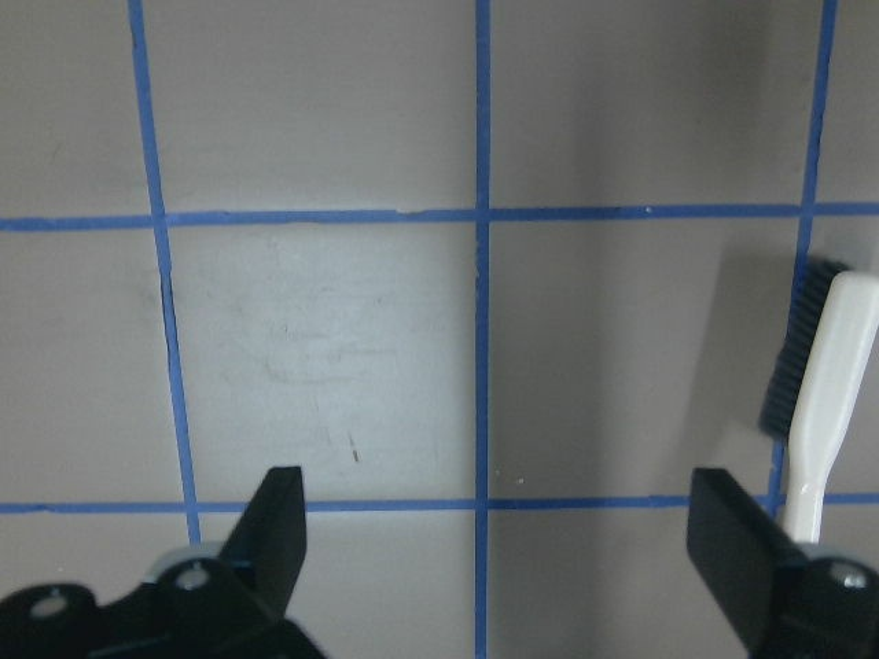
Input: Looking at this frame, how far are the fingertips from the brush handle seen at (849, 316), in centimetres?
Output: That's about 37.7 centimetres.
